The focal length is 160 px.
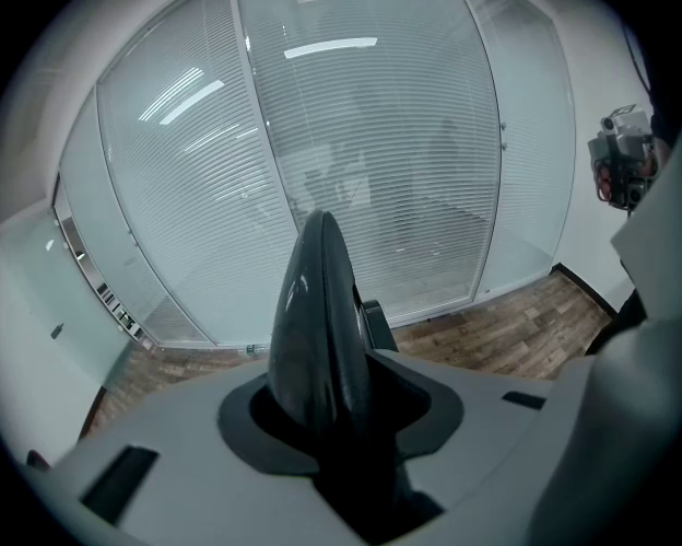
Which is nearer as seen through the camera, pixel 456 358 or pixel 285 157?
pixel 285 157

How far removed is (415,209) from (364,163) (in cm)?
31.7

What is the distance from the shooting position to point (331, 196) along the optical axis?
0.671m

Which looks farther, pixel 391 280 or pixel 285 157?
pixel 391 280

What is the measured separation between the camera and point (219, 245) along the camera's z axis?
2.451ft

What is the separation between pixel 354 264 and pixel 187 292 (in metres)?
1.170

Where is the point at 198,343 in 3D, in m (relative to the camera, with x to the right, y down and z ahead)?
(-1.405, 0.695, 1.258)

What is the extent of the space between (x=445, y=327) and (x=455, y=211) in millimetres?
783

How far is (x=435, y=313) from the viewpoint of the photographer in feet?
3.575

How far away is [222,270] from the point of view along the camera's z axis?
832 millimetres

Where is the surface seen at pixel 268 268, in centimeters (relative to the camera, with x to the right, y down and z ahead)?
(-38.7, -2.3, 83.7)

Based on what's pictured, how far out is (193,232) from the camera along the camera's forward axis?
69.2 cm

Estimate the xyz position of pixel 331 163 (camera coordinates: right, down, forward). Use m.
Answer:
(-0.037, -0.444, 0.597)

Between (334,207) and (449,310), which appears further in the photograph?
(449,310)

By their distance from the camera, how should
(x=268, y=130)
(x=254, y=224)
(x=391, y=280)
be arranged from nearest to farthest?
1. (x=268, y=130)
2. (x=254, y=224)
3. (x=391, y=280)

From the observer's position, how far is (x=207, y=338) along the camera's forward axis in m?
1.191

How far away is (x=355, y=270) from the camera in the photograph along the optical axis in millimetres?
885

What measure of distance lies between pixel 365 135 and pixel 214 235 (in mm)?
845

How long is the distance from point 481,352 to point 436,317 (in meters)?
0.395

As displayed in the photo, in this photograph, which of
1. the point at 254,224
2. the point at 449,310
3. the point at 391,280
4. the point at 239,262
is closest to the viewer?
the point at 254,224

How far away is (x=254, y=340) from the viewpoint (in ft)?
3.865

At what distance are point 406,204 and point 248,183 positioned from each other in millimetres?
704

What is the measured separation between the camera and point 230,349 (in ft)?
3.994
